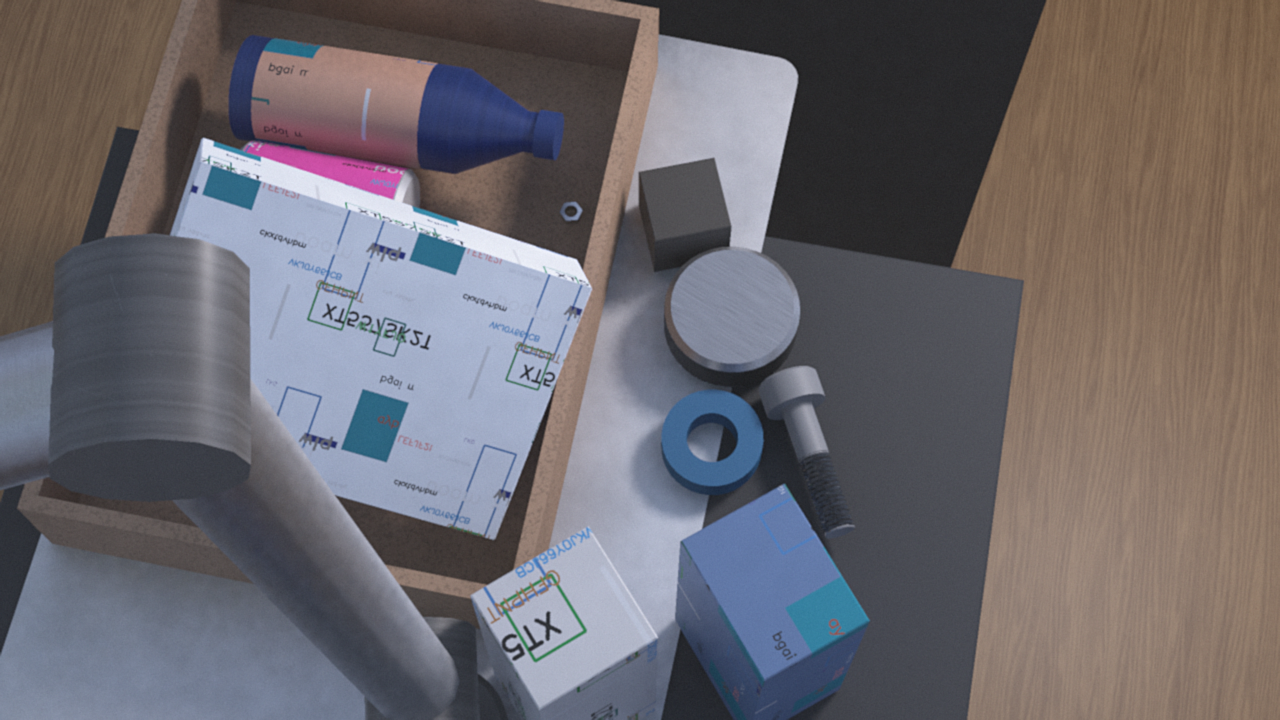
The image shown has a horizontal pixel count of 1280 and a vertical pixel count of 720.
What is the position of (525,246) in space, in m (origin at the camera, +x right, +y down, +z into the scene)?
(-0.066, -0.066, 1.183)

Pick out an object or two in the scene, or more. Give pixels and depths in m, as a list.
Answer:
- bolt (808, 441): 1.252 m
- can (731, 316): 1.273 m

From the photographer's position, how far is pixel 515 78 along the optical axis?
53.90 inches

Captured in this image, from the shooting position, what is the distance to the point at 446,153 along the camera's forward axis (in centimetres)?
126.6

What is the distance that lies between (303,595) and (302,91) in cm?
54.1

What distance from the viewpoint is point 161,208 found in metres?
1.315

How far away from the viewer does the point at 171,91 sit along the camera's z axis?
1.291m

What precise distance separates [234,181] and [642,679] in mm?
347

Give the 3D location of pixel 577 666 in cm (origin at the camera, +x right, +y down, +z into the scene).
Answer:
(-3.2, 15.6, 103.9)

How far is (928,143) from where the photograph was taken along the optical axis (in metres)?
1.839

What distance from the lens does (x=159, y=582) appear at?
1.248 m

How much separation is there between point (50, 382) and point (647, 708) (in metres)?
0.647

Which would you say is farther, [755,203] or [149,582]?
[755,203]

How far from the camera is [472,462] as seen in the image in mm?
1171

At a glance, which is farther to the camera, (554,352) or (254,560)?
(554,352)

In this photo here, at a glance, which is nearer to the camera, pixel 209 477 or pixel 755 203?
pixel 209 477

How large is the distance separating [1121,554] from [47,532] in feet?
4.317

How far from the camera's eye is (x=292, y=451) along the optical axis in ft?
2.329
